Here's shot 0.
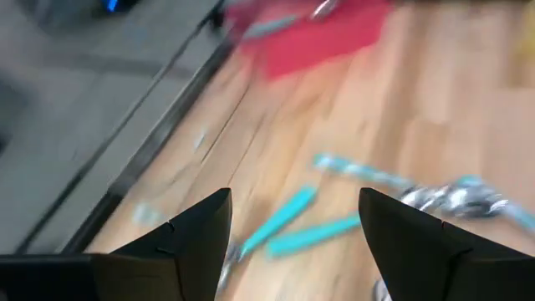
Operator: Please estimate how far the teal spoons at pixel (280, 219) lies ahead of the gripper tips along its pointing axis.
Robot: 17.7 centimetres
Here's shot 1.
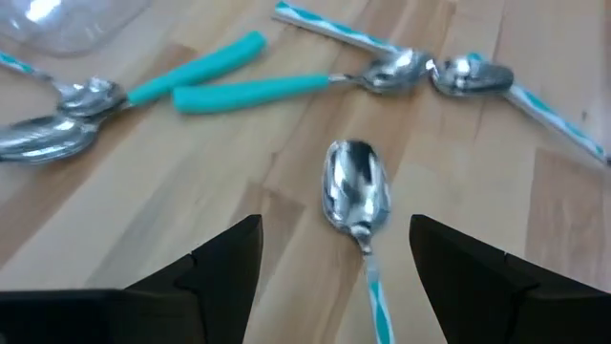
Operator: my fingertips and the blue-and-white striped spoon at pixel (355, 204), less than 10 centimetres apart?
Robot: yes
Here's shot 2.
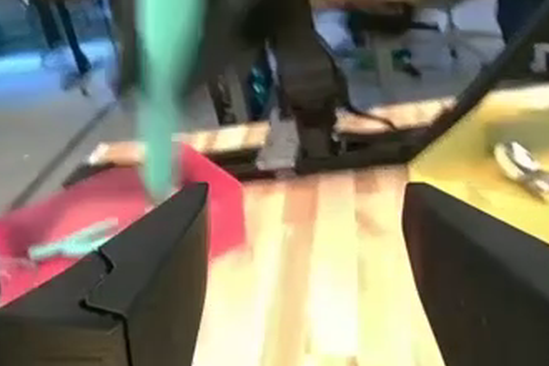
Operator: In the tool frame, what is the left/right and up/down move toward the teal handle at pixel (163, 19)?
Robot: left 3.8 centimetres, up 2.7 centimetres
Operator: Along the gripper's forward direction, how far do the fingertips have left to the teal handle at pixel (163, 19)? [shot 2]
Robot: 6.5 centimetres
